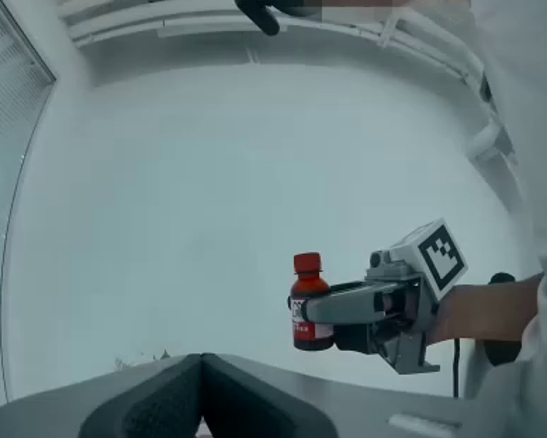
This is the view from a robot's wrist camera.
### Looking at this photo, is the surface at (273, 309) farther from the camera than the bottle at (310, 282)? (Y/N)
Y

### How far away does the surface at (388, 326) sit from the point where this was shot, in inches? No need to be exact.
Depth: 9 in.

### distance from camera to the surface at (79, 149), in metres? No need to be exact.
Looks like 0.83 m.

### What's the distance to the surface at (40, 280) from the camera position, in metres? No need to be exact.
The depth is 0.50 m.

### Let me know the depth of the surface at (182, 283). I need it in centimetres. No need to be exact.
It's 74 cm away.

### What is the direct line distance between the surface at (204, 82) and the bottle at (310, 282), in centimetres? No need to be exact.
Around 140 cm, point to point.

